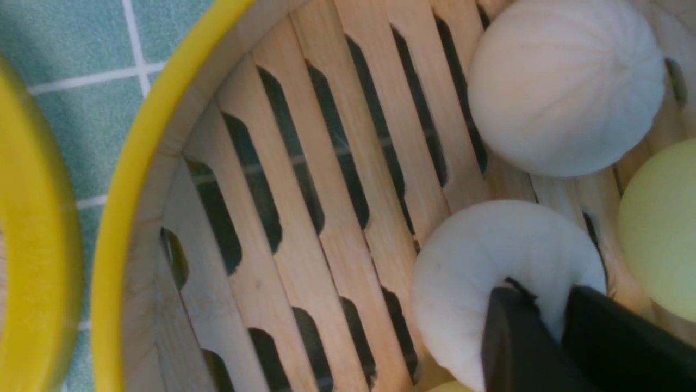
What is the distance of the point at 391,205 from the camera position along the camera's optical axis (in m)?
0.16

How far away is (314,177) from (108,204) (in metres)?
0.07

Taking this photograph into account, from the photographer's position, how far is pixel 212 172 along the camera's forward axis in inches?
5.81

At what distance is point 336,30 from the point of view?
0.15 metres

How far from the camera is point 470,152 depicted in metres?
0.15

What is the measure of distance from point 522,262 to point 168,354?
0.10m

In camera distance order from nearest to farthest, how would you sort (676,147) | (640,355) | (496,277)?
(640,355) < (496,277) < (676,147)

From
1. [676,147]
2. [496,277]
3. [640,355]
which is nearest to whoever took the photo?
[640,355]

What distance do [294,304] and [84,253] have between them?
0.222ft

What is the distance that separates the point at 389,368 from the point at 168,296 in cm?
7.0

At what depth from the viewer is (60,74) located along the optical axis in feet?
0.51

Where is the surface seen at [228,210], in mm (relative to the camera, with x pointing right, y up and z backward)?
(-37, -2, -148)

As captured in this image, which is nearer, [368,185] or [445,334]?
[445,334]

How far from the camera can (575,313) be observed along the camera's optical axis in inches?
4.30

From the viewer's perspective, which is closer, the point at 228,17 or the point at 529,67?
the point at 228,17

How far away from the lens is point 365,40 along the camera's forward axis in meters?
0.15

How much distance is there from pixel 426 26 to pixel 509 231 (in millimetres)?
71

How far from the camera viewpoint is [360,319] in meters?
0.15

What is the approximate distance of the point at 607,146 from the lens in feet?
0.42

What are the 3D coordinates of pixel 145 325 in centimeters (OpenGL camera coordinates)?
(-5.6, -3.3, -13.3)

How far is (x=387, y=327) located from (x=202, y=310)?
0.186 feet

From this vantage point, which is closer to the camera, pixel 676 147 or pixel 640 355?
pixel 640 355

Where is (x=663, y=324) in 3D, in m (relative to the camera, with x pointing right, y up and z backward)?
(0.102, -0.040, -0.161)
